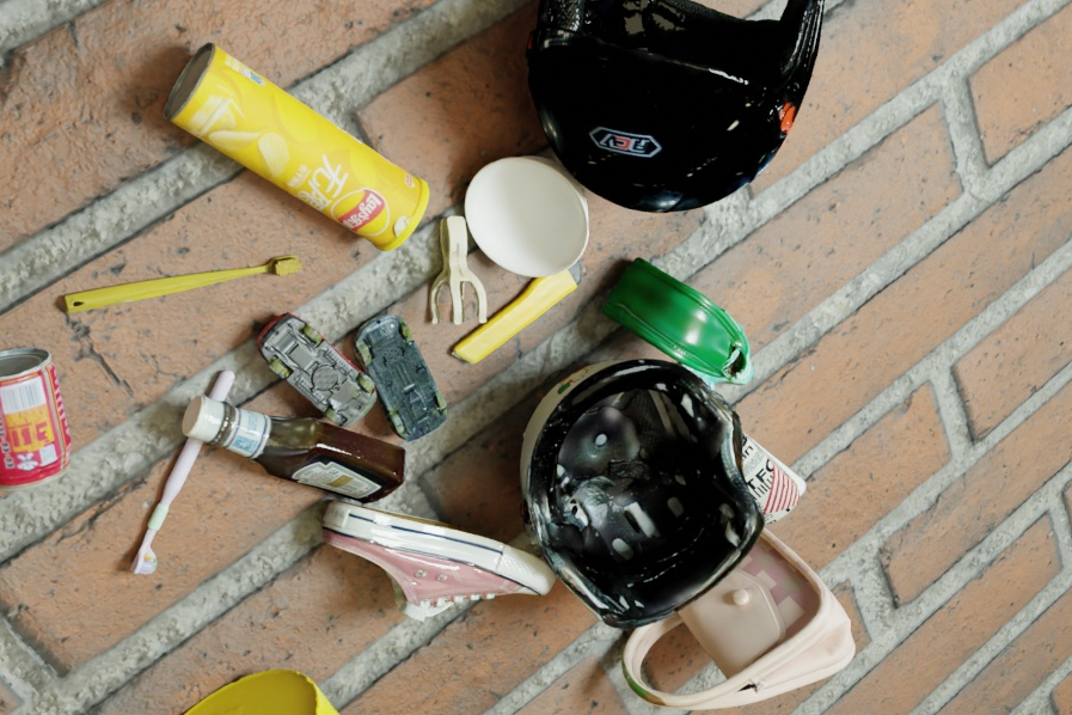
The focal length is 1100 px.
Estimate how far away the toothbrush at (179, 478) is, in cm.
93.7
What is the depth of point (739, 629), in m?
1.143
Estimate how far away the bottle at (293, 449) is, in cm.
94.8
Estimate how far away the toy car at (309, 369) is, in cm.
95.5
